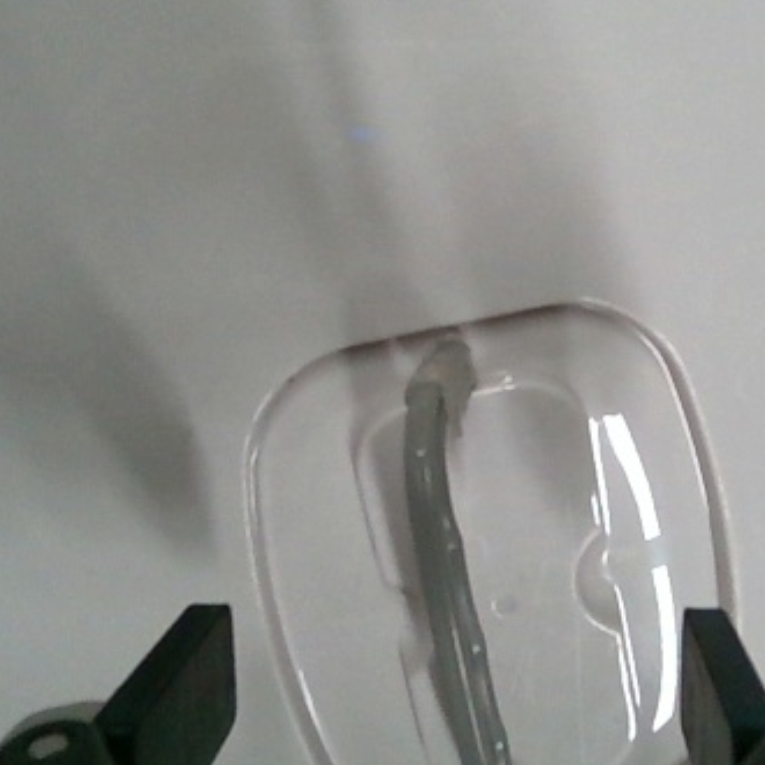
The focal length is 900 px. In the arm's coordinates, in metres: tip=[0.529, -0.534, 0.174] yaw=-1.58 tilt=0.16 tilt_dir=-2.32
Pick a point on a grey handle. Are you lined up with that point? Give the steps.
Grey handle: pixel (443, 529)
Where the gripper would land: (449, 602)
Gap right in the picture: about -0.001 m
Gap up in the picture: about 0.016 m
Picture right, in the arm's axes = (cos(yaw), sin(yaw)) = (cos(-1.58), sin(-1.58)) = (-0.009, -1.000)
Picture up, in the arm's axes = (-sin(yaw), cos(yaw)) = (1.000, -0.009)
Move = gap right * picture right + gap up * picture up = -0.001 * (-0.009, -1.000) + 0.016 * (1.000, -0.009) = (0.016, 0.001) m
Goal = tip + move = (0.529, -0.534) + (0.016, 0.001) = (0.545, -0.533) m
Length of the move = sqrt(0.016^2 + 0.001^2) = 0.016 m
Lined up (within 0.02 m)? 0.016 < 0.02, so yes
